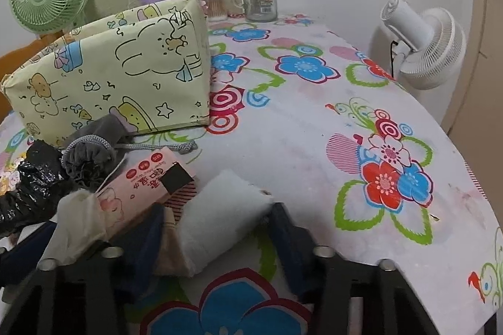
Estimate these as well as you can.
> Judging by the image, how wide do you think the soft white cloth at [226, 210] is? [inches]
1.3 inches
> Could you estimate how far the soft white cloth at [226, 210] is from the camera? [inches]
4.3 inches
